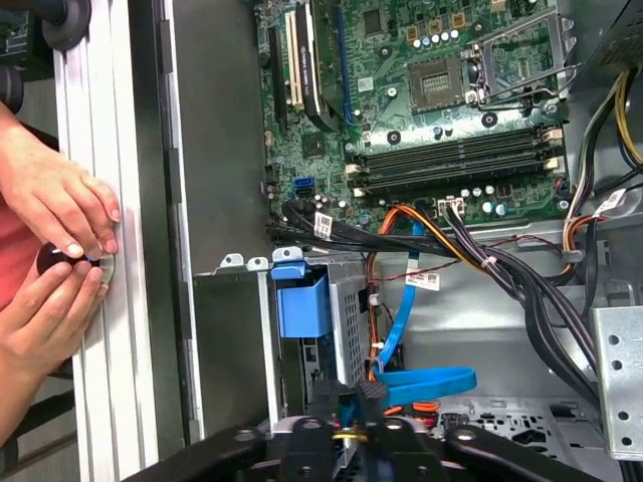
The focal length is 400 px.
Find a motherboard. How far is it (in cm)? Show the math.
Location: (420, 102)
Edges: (264, 116), (566, 109)
Size in the image = √((566 - 264)² + (116 - 109)²) = 302 px
Actual size ≈ 25.3 cm
Distance from the camera = focal length · actual size / size in the image = 400 · 25.3 / 302 = 33.5 cm
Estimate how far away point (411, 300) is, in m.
0.28
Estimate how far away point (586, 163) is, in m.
0.29
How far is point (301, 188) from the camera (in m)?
0.36
